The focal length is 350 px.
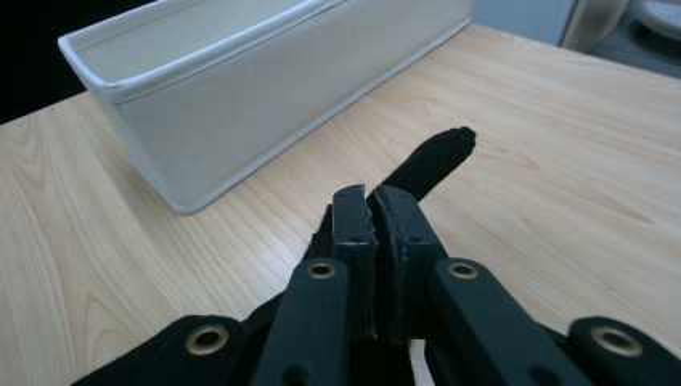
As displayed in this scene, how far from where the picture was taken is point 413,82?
1.126 feet

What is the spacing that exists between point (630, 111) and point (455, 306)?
32.6 cm

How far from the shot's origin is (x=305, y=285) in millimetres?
67

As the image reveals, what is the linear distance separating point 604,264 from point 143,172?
317 mm

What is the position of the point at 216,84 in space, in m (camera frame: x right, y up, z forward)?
(-0.077, 0.067, 0.215)

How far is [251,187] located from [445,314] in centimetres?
22.1

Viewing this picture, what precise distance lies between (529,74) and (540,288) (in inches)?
9.19

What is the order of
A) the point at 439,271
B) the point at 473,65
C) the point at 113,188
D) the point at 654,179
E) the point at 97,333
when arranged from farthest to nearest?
1. the point at 473,65
2. the point at 113,188
3. the point at 654,179
4. the point at 97,333
5. the point at 439,271

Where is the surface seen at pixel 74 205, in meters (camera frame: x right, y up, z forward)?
(-0.206, -0.010, 0.269)

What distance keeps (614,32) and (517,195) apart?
1888 millimetres

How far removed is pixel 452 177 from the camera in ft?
0.833

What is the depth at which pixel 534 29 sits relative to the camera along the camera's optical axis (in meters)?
1.283

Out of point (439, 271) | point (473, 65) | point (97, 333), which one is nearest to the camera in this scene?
point (439, 271)

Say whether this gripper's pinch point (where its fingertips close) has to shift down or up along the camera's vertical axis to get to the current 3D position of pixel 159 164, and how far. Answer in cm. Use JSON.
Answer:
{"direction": "up", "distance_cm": 2.4}

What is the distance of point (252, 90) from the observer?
0.237 meters

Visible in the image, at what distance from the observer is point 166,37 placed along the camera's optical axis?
27.3 cm

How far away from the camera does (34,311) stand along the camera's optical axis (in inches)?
8.26

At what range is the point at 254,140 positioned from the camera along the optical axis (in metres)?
0.262

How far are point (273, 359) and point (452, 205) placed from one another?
20.6 cm

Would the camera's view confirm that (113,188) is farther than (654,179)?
Yes

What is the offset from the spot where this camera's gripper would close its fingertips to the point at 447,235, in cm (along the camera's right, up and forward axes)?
(5.9, -2.0, 10.8)

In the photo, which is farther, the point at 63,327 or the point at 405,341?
the point at 63,327

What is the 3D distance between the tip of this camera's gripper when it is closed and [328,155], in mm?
175

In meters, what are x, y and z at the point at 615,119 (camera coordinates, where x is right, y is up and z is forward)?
(0.225, 0.059, 0.282)

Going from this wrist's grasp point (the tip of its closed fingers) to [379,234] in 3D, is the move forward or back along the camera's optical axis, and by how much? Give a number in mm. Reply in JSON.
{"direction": "back", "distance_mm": 19}

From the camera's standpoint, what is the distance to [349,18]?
0.267m
